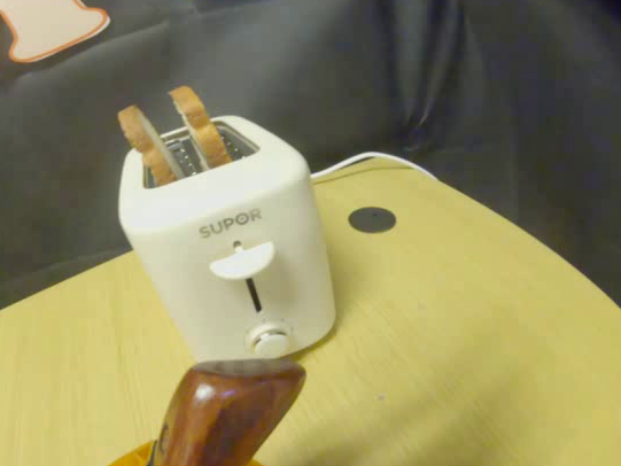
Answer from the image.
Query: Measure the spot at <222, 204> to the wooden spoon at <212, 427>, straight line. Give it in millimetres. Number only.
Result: 150
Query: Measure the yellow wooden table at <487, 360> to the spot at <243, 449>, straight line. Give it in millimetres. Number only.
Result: 256
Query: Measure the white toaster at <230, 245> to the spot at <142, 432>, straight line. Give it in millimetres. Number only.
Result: 187
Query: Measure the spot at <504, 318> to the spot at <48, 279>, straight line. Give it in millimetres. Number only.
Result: 662
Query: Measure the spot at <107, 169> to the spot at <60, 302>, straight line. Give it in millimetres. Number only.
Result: 237
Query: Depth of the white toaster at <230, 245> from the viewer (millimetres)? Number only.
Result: 208
